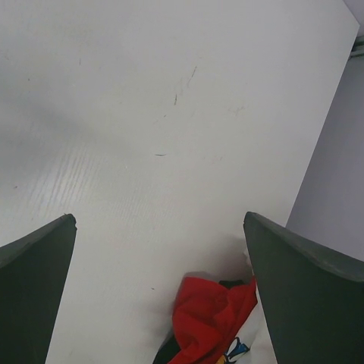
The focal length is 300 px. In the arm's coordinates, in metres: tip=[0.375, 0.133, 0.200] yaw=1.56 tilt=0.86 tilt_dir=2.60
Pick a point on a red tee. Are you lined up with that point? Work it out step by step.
Red tee: pixel (210, 310)
Where the gripper would land if lowered vertically: (71, 176)
Gap right in the image ≈ 0.159 m
Gap up in the image ≈ -0.183 m
Image right, in the arm's axes = (cos(yaw), sin(yaw)) = (cos(1.56), sin(1.56)) = (0.011, 1.000)
Image up, in the arm's axes = (-sin(yaw), cos(yaw)) = (-1.000, 0.011)
Move = gap right × image right + gap up × image up = 0.159 × (0.011, 1.000) + (-0.183) × (-1.000, 0.011) = (0.185, 0.157) m
Goal = tip + move = (0.375, 0.133) + (0.185, 0.157) = (0.560, 0.290) m
Distance to move = √(0.185² + 0.157²) = 0.243 m
Lined up (within 0.02 m)? 0.243 ≥ 0.02, so no
